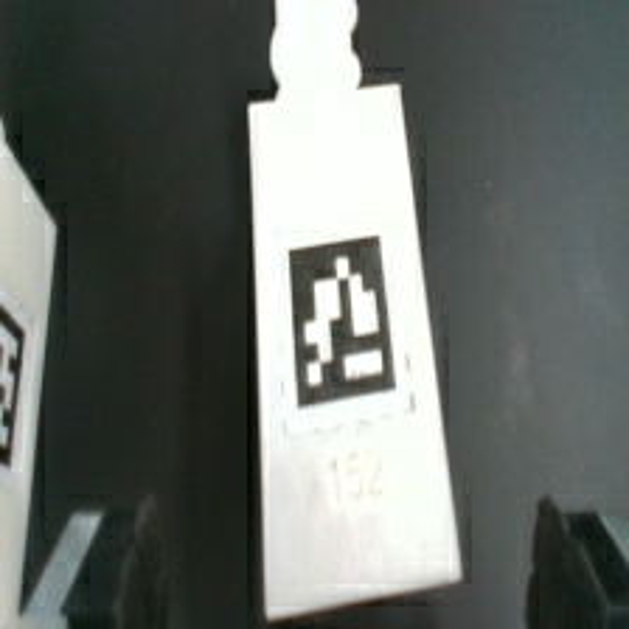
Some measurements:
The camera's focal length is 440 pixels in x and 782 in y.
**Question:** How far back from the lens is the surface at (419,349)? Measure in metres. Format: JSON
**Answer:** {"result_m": 0.088}

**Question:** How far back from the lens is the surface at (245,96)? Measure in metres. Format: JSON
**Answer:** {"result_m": 0.143}

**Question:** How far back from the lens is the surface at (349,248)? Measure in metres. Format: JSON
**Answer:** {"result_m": 0.093}

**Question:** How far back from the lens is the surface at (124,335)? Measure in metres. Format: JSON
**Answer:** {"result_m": 0.125}

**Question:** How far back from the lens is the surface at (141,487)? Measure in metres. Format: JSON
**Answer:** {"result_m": 0.115}

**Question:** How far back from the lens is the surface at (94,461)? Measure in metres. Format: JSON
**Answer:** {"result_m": 0.117}

